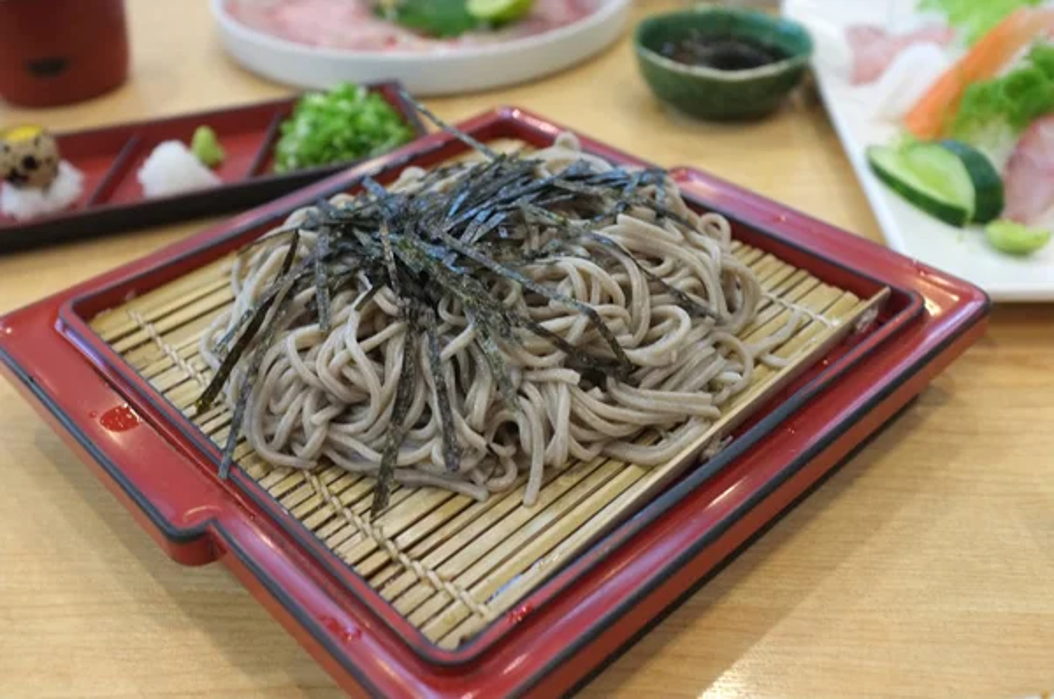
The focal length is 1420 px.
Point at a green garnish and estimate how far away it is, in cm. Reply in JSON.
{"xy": [338, 129], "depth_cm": 55.3}
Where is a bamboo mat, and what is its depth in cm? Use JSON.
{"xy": [436, 524], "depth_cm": 38.1}
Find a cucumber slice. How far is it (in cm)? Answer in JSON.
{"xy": [926, 180], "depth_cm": 51.6}
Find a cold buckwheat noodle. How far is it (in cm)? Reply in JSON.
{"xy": [550, 392], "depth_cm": 39.5}
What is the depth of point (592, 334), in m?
0.405
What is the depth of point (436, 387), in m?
0.390
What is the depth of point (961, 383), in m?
0.460
